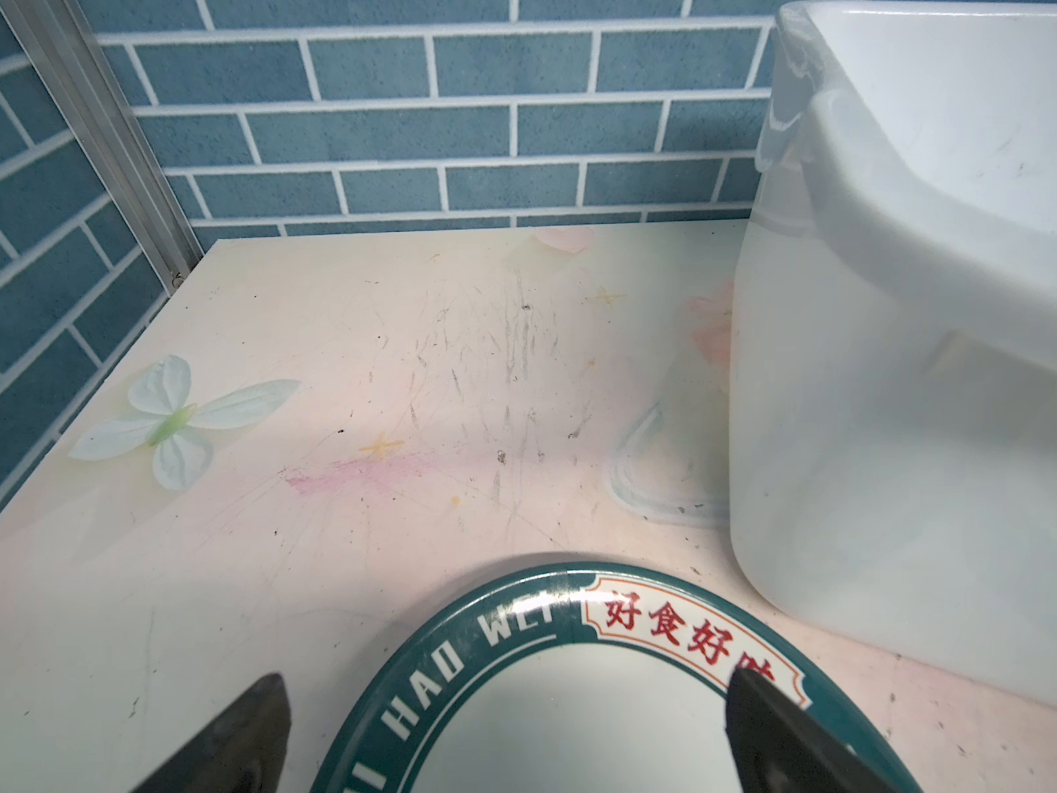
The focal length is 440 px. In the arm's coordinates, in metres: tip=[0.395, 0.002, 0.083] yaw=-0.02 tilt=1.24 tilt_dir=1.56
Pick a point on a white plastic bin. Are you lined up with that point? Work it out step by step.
White plastic bin: pixel (941, 398)
Where the gripper would land if lowered vertically: (500, 764)
Error right in the image ≈ 0.088 m
Error up in the image ≈ 0.037 m
Image right, in the arm's axes = (cos(yaw), sin(yaw)) = (cos(-0.02), sin(-0.02)) = (1.000, -0.020)
Image up, in the arm's axes = (-sin(yaw), cos(yaw)) = (0.020, 1.000)
Move = error right × image right + error up × image up = 0.088 × (1.000, -0.020) + 0.037 × (0.020, 1.000) = (0.089, 0.035) m
New position = tip + move = (0.395, 0.002) + (0.089, 0.035) = (0.484, 0.037) m
Length of the move = √(0.089² + 0.035²) = 0.096 m
Lined up (within 0.02 m)? 0.096 ≥ 0.02, so no
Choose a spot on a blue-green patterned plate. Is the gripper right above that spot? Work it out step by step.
Blue-green patterned plate: pixel (558, 684)
Where the gripper would land if lowered vertically: (500, 764)
Error right in the image ≈ 0.021 m
Error up in the image ≈ 0.021 m
Image right, in the arm's axes = (cos(yaw), sin(yaw)) = (cos(-0.02), sin(-0.02)) = (1.000, -0.020)
Image up, in the arm's axes = (-sin(yaw), cos(yaw)) = (0.020, 1.000)
Move = error right × image right + error up × image up = 0.021 × (1.000, -0.020) + 0.021 × (0.020, 1.000) = (0.021, 0.021) m
New position = tip + move = (0.395, 0.002) + (0.021, 0.021) = (0.416, 0.023) m
Length of the move = √(0.021² + 0.021²) = 0.030 m
Lined up (within 0.02 m)? 0.030 ≥ 0.02, so no
